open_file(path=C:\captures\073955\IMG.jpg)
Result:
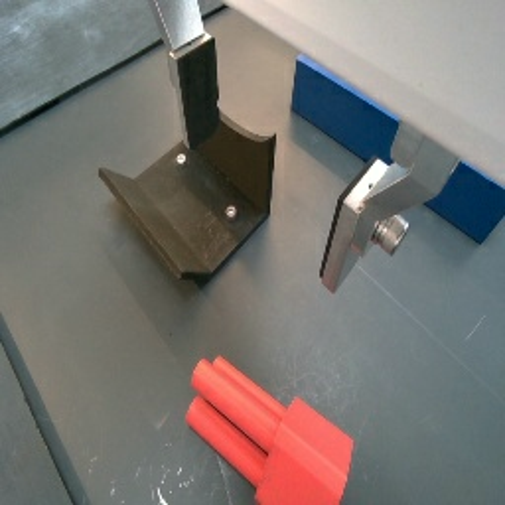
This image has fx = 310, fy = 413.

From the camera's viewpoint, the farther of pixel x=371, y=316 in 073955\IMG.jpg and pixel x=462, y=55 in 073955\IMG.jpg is pixel x=371, y=316 in 073955\IMG.jpg.
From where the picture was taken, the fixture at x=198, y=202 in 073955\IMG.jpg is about 0.300m away.
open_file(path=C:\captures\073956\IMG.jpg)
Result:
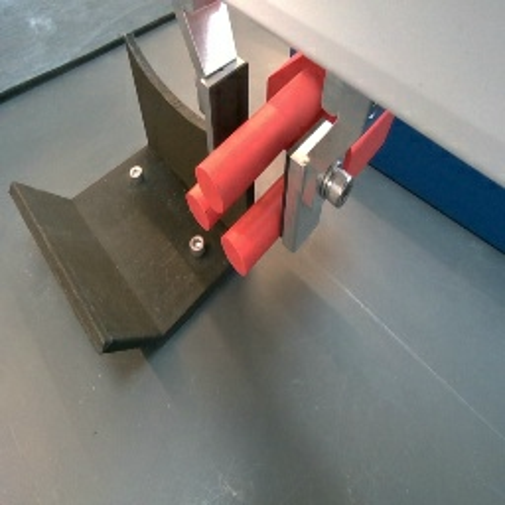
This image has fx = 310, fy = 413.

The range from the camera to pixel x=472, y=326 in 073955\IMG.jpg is 0.254m.
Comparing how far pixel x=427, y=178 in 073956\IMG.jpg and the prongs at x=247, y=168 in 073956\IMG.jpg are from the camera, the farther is pixel x=427, y=178 in 073956\IMG.jpg.
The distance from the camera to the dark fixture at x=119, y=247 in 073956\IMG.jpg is 0.209m.
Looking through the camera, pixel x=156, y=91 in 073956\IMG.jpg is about 0.207m away.
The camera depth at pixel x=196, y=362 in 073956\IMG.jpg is 0.179m.
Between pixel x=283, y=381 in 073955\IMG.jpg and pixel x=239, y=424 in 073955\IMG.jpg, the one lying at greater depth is pixel x=283, y=381 in 073955\IMG.jpg.
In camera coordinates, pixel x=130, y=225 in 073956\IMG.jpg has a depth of 0.218m.
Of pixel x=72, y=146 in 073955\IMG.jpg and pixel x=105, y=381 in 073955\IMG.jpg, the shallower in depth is pixel x=105, y=381 in 073955\IMG.jpg.
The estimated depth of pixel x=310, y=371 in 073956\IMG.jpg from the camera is 0.176m.
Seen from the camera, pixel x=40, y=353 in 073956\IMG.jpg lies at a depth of 0.181m.
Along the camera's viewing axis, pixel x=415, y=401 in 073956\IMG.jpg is 0.168m out.
